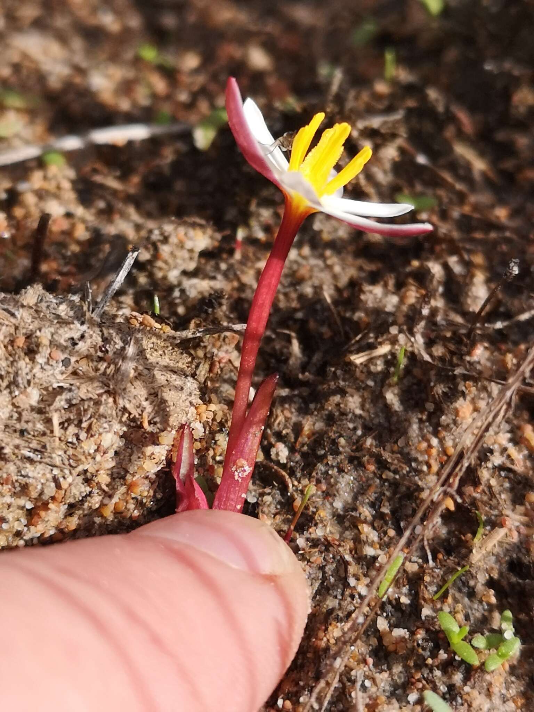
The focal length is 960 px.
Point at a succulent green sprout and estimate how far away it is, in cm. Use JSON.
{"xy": [499, 643], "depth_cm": 9.0}
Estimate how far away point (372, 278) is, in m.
0.111
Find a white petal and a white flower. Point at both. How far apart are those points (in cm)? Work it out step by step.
White petal: at (379, 226), depth: about 8.4 cm
White flower: at (312, 169), depth: about 9.0 cm
Difference across the image: about 0.8 cm
Depth difference = 9.0 - 8.4 = 0.6 cm
Total distance = sqrt(difference across the image^2 + depth difference^2) = sqrt(0.8^2 + 0.6^2) = 1.0 cm
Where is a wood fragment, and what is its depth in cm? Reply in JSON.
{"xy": [116, 282], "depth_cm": 9.5}
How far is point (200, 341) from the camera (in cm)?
10.1
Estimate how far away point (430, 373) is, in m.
0.102
